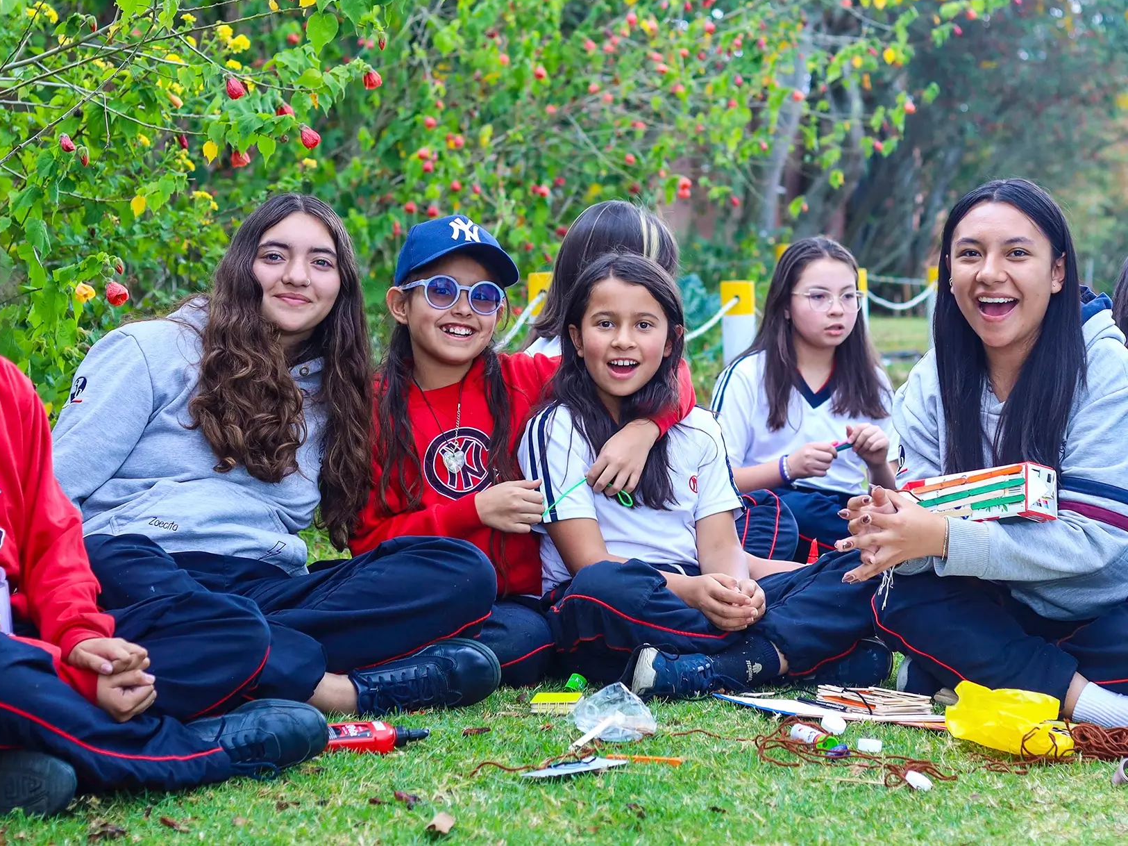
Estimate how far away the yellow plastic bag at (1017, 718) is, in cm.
310.9
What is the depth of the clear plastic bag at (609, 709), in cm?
323.2
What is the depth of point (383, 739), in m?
3.123
